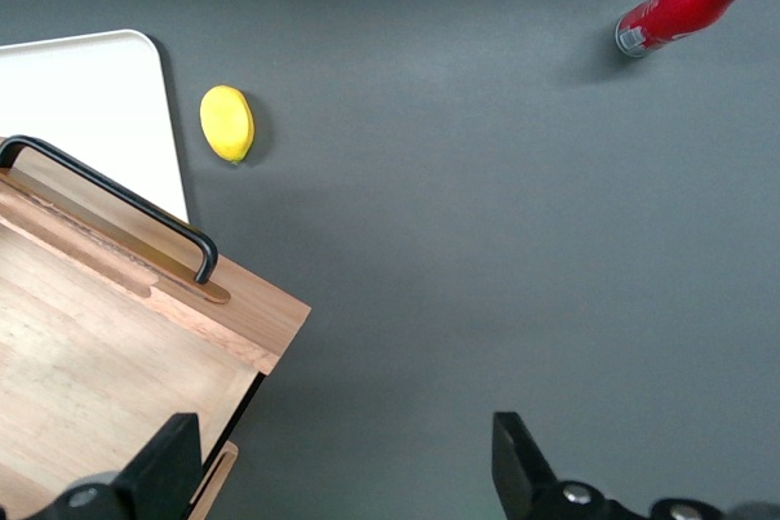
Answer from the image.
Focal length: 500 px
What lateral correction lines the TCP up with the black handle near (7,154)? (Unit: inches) About 8.9in left, I think.
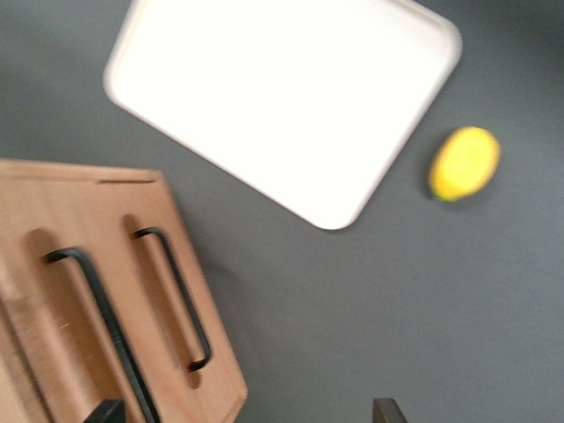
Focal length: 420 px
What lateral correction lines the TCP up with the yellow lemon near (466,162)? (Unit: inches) About 8.6in right, I think.
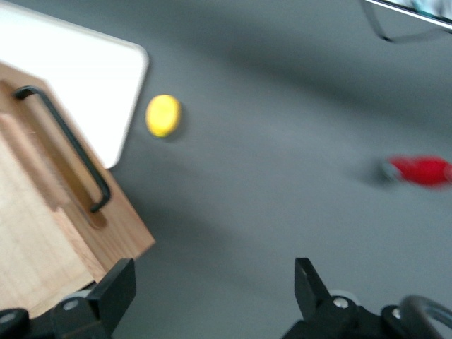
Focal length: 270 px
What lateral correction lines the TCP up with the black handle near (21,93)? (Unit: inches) About 9.1in left, I think.
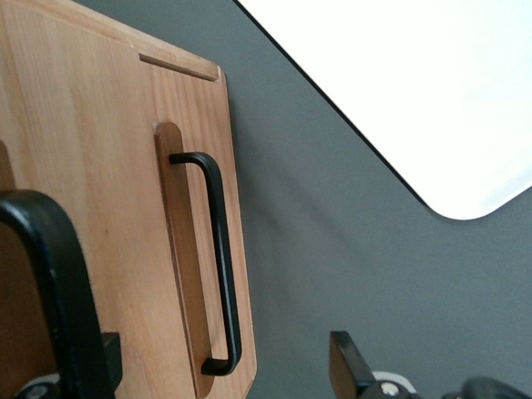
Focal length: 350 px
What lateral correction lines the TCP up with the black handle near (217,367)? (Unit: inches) About 0.5in left, I think.
